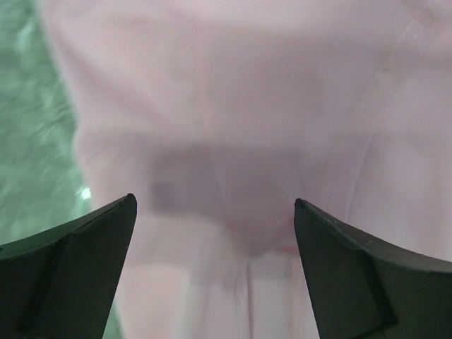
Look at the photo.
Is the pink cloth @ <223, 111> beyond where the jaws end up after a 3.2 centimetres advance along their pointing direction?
Yep

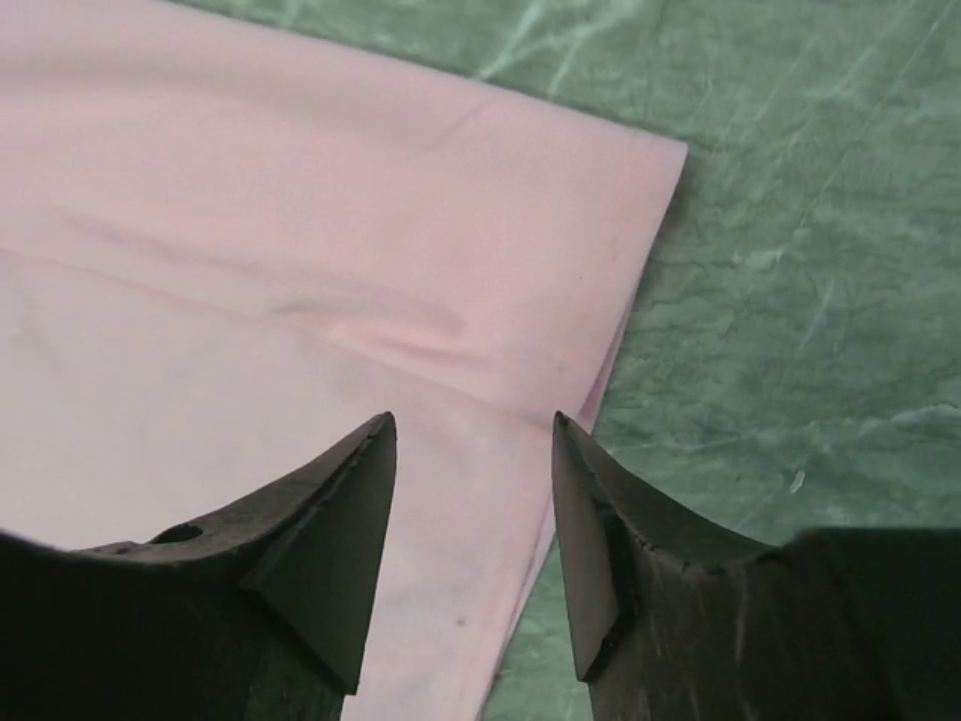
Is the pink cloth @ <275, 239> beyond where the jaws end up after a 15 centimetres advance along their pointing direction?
Nope

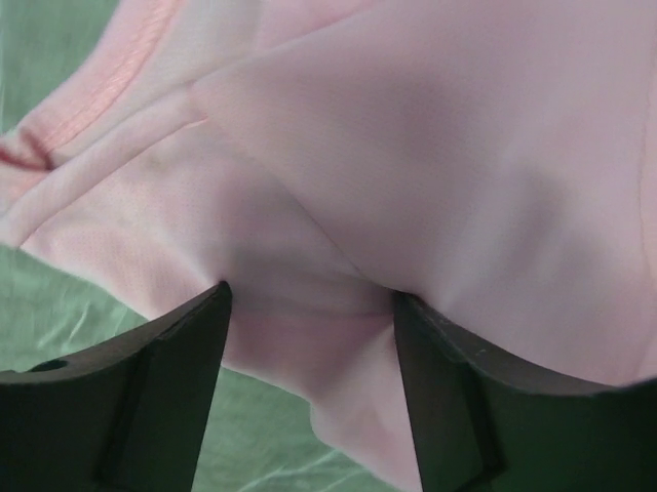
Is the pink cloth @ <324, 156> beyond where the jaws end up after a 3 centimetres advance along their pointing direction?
Nope

